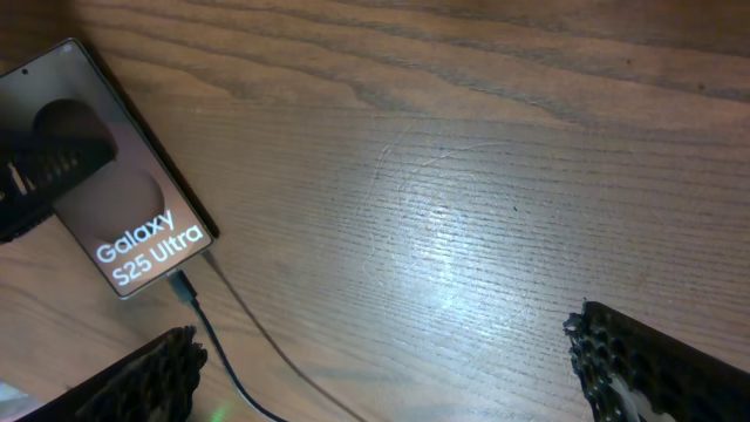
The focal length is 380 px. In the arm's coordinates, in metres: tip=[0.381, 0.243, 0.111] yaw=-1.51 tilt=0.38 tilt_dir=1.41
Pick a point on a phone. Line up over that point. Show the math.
Phone: at (131, 218)
Where the gripper would land: (456, 203)
Gap right in the image: about -0.224 m
Gap up in the image: about -0.033 m
Image right, in the arm's axes = (cos(yaw), sin(yaw)) = (cos(-1.51), sin(-1.51)) = (0.061, -0.998)
Image up, in the arm's axes = (-sin(yaw), cos(yaw)) = (0.998, 0.061)
Move = gap right * image right + gap up * image up = -0.224 * (0.061, -0.998) + (-0.033) * (0.998, 0.061) = (-0.047, 0.222) m
Goal = tip + move = (0.381, 0.243) + (-0.047, 0.222) = (0.334, 0.465) m
Length of the move = sqrt((-0.047)^2 + 0.222^2) = 0.227 m
Lined up already (within 0.02 m)? 0.227 >= 0.02, so no
